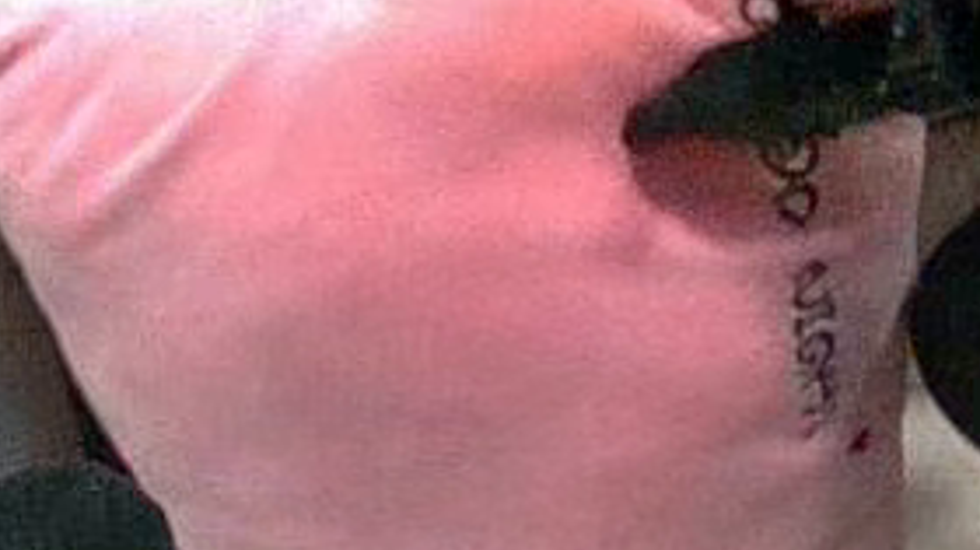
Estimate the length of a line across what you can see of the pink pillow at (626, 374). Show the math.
Physical span ≈ 24.3 cm
Edge pixels: (123, 450), (898, 334)
Span in the image = √((898 - 123)² + (450 - 334)²) = 784 px
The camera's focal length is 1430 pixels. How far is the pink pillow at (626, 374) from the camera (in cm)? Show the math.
Distance = focal length · physical span / span in the image = 1430 · 24.3 / 784 = 44.3 cm
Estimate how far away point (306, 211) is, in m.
0.38
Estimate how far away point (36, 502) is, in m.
0.09
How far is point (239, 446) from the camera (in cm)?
42.8
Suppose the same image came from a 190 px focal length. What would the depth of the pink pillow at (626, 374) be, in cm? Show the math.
Distance = focal length · physical span / span in the image = 190 · 24.3 / 784 = 5.9 cm
